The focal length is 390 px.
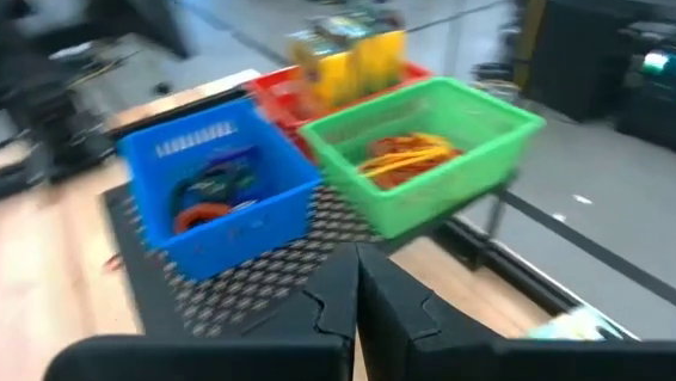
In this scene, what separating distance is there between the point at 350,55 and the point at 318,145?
0.09 meters

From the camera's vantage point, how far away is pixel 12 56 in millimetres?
515

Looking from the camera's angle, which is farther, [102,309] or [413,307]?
[102,309]

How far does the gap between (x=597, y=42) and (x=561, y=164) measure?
0.63 m

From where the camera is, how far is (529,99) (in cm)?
230.8

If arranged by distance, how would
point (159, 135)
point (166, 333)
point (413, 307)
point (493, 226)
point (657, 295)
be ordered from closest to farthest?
point (413, 307) → point (166, 333) → point (159, 135) → point (493, 226) → point (657, 295)

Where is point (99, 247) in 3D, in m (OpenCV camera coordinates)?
(-0.311, 0.075, 0.491)

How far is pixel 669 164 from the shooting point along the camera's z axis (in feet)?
6.09

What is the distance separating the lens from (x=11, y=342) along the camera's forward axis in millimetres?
392

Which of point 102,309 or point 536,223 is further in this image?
point 536,223

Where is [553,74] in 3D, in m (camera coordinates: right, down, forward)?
(1.182, -0.636, 2.154)

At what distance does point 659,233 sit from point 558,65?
40.41 inches

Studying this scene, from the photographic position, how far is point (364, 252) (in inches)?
3.88

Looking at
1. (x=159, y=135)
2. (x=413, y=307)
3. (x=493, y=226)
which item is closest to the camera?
(x=413, y=307)

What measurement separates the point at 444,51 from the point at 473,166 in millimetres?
3133

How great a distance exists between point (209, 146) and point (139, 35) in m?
0.11

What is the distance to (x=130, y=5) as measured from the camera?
28.5 centimetres

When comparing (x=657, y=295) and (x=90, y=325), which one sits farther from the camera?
(x=657, y=295)

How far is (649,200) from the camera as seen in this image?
5.515 ft

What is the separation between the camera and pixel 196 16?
444.2 cm

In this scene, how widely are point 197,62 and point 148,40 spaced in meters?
3.34

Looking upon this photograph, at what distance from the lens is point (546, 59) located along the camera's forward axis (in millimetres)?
2152

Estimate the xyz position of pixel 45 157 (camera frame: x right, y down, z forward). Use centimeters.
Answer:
(-48.1, -5.5, 61.5)
